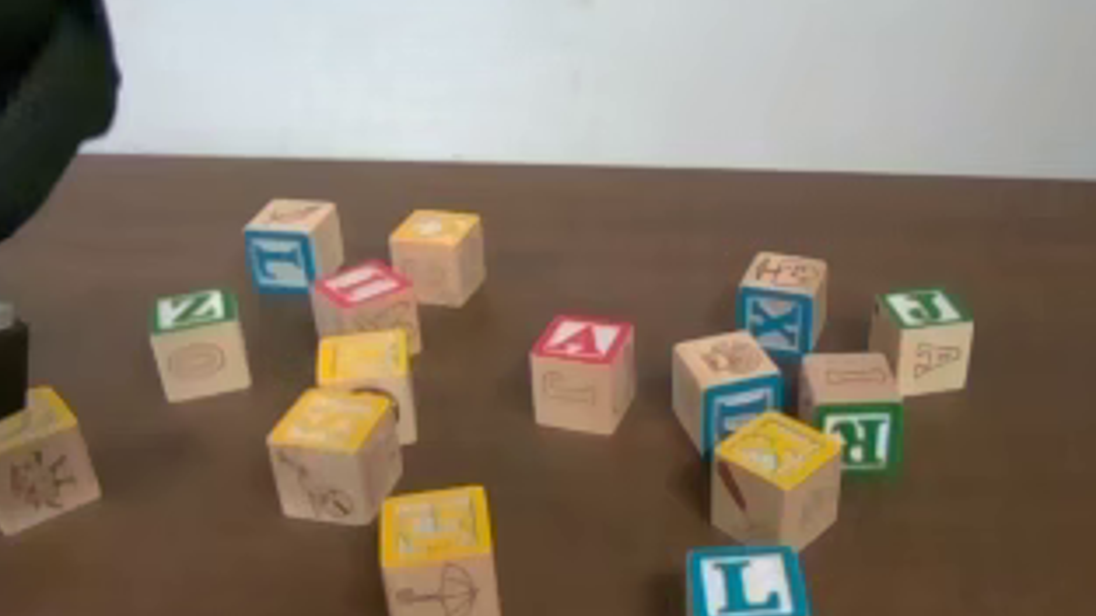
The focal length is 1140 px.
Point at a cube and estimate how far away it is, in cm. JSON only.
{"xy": [197, 320], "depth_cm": 42.9}
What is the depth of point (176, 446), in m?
0.410
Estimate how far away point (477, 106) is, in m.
0.636
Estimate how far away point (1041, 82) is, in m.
0.622
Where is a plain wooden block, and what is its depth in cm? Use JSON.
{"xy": [26, 453], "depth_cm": 36.4}
